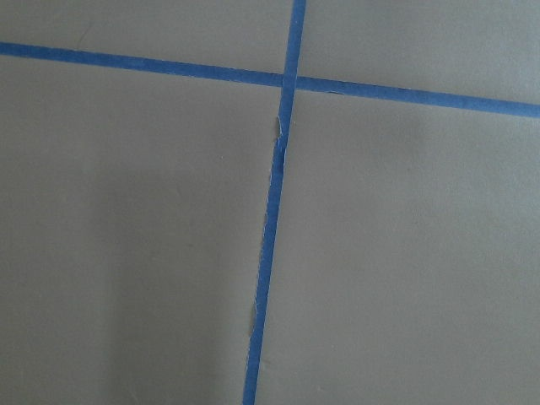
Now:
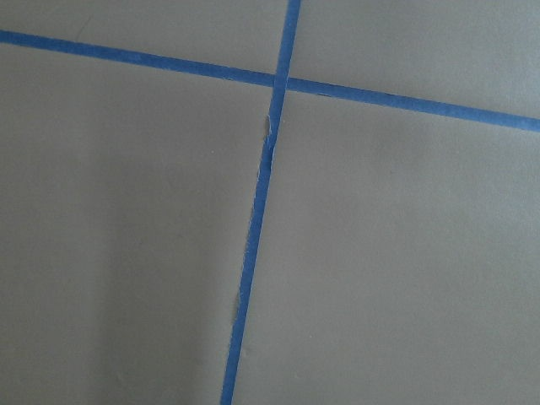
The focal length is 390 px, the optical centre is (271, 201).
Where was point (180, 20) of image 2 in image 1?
[183, 23]
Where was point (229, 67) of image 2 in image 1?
[235, 69]
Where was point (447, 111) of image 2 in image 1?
[464, 104]
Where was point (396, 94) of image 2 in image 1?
[410, 89]
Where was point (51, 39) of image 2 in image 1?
[51, 48]
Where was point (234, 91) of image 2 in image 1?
[241, 93]
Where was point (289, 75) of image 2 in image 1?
[298, 74]
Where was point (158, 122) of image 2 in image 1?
[164, 129]
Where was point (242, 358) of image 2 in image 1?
[261, 371]
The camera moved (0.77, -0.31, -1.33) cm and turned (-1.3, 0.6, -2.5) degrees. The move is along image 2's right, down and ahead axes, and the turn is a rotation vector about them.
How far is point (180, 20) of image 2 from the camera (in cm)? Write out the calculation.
Same point in image 1: (183, 23)
Lens distortion: small
Corrected for the turn = (183, 23) rotated by (1.3, -0.6, 2.5) degrees = (186, 8)
Parallax in y = 8 − 20 = -12 px
Pixels from centre = 8 − 201 = -193 px
Depth = (focal length × move down − pixels from centre × move ahead) / parallax = (390 × (-0.31) − (-193) × (-1.33)) / (-12) = (-120.9 − 256.69) / (-12) = -377.59 / (-12) = 31.5 cm
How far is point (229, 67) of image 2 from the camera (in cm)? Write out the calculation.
Same point in image 1: (235, 69)
Lens distortion: small
Corrected for the turn = (235, 69) rotated by (1.3, -0.6, 2.5) degrees = (237, 57)
Parallax in y = 57 − 67 = -10 px
Pixels from centre = 57 − 201 = -144 px
Depth = (focal length × move down − pixels from centre × move ahead) / parallax = (390 × (-0.31) − (-144) × (-1.33)) / (-10) = (-120.9 − 191.52) / (-10) = -312.42 / (-10) = 31.2 cm
